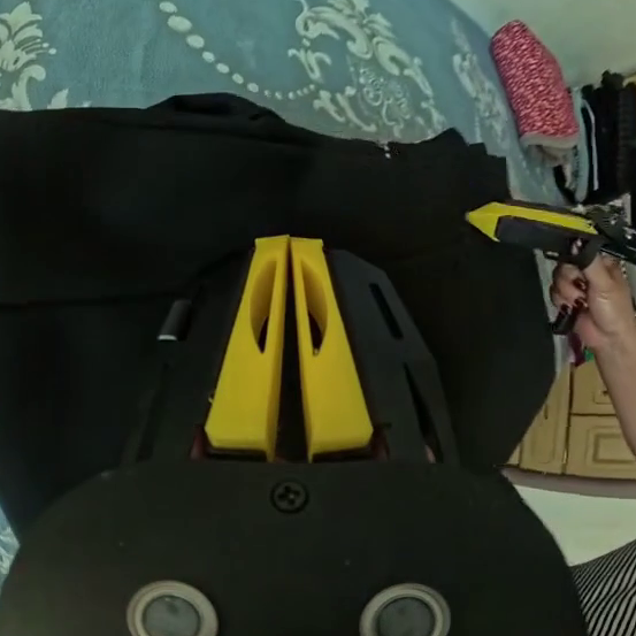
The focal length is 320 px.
Which is nearer to us in this shot, the spot at pixel x=376, y=127 or the spot at pixel x=254, y=30?

The spot at pixel x=254, y=30.

If you measured from the camera, how much farther would the spot at pixel x=334, y=125 be than the spot at pixel x=142, y=53 in m?

0.13 meters.

how far apart the spot at pixel x=133, y=64 and the spot at pixel x=41, y=74
In m, please.

0.08 meters.

The spot at pixel x=322, y=61 or the spot at pixel x=133, y=64: which one is farther away from the camera?

The spot at pixel x=322, y=61.

